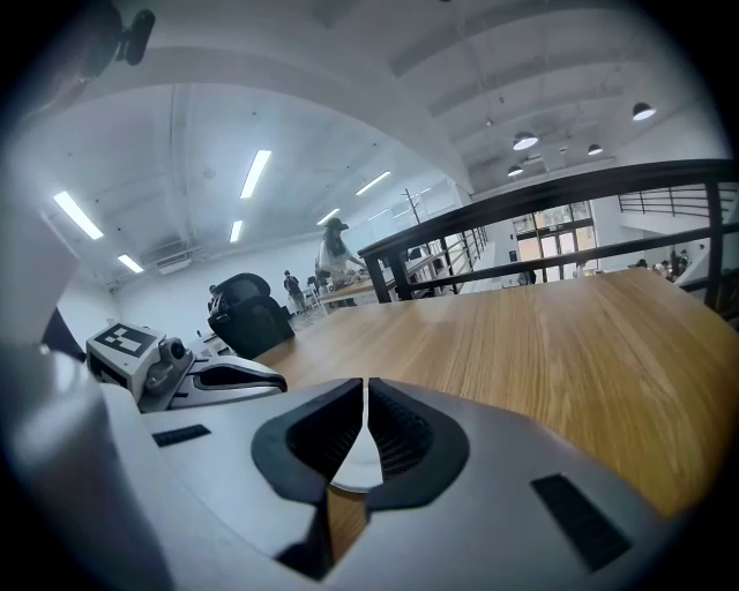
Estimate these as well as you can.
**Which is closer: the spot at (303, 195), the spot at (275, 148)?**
the spot at (275, 148)

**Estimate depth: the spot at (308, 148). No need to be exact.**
about 3.0 m

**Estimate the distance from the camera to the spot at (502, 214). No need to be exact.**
about 0.4 m

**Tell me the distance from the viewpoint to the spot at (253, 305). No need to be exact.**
about 0.6 m

